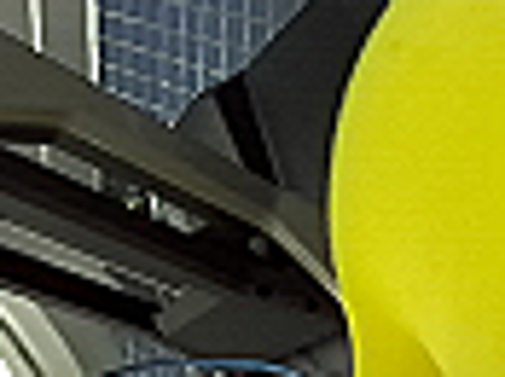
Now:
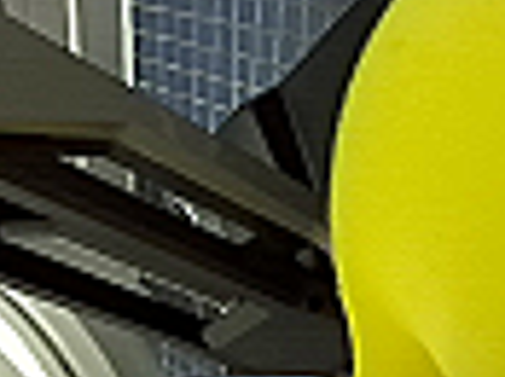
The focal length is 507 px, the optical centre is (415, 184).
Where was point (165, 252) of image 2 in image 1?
[115, 240]
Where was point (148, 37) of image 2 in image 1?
[112, 19]
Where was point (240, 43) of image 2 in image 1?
[205, 27]
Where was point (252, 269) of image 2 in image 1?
[203, 257]
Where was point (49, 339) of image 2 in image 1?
[8, 327]
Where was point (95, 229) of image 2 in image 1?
[42, 216]
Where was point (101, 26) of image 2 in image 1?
[63, 6]
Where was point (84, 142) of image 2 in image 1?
[28, 130]
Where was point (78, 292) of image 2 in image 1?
[34, 281]
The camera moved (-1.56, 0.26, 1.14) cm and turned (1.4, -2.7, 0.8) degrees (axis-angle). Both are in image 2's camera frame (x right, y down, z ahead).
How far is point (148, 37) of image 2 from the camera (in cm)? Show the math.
In image 1: (112, 19)
Lens distortion: small
With the camera's turn undone = (112, 19) rotated by (-1.4, 2.7, -0.8) degrees = (144, 41)
Shift in x = 144 - 148 = -4 px, too small to triangulate
Depth by eye ≈ 103.8 cm
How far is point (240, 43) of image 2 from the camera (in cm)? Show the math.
In image 1: (205, 27)
Lens distortion: small
With the camera's turn undone = (205, 27) rotated by (-1.4, 2.7, -0.8) degrees = (232, 46)
Shift in x = 232 - 240 = -8 px, too small to triangulate
Depth by eye ≈ 89.8 cm
